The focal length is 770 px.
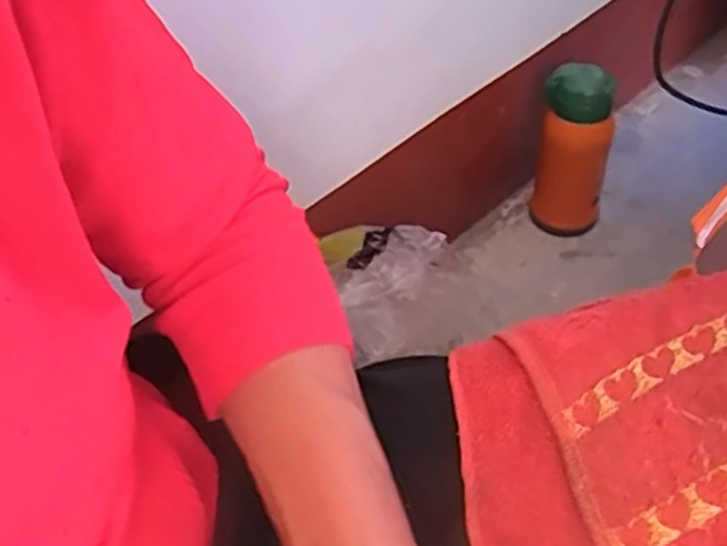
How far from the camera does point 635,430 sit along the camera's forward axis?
0.290 meters

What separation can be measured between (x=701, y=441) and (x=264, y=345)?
0.171 m

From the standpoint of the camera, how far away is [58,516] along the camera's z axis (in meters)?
0.246

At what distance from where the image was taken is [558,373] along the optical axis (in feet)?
1.046

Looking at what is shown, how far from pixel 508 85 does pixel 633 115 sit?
327 mm

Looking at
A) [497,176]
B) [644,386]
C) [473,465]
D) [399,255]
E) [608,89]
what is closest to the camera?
[644,386]

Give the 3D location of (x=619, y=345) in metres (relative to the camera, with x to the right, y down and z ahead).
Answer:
(0.104, 0.029, 0.310)

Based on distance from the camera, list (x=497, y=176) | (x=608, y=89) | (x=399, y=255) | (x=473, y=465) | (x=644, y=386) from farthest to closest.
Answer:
(x=497, y=176) > (x=608, y=89) > (x=399, y=255) > (x=473, y=465) > (x=644, y=386)

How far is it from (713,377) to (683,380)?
0.034ft

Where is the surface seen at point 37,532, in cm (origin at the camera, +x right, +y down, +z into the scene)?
(-10.1, 8.1, 23.8)

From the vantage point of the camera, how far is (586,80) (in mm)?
792

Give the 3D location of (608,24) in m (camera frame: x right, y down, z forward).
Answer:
(0.312, -0.317, 0.976)

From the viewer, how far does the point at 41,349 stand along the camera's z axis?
0.789 feet

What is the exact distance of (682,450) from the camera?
11.08 inches

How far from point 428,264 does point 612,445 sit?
384 millimetres

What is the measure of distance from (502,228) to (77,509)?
75.8 centimetres

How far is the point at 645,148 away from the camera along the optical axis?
1078 mm

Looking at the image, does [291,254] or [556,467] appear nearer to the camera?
[556,467]

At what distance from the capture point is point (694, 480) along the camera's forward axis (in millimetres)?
279

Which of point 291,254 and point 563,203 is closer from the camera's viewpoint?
point 291,254

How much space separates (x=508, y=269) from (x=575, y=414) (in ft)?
1.949

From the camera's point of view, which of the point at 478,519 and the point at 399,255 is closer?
the point at 478,519

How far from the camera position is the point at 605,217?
3.153ft
